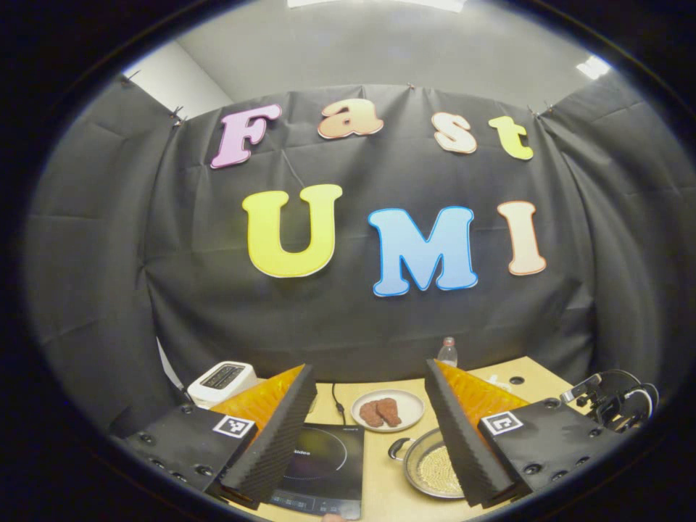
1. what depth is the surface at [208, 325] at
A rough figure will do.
approximately 0.73 metres
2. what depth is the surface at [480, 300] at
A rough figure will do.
approximately 0.67 metres
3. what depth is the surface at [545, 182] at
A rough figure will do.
approximately 0.67 metres
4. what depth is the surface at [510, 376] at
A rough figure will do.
approximately 0.54 metres
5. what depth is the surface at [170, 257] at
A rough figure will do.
approximately 0.72 metres
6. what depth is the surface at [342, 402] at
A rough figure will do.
approximately 0.60 metres
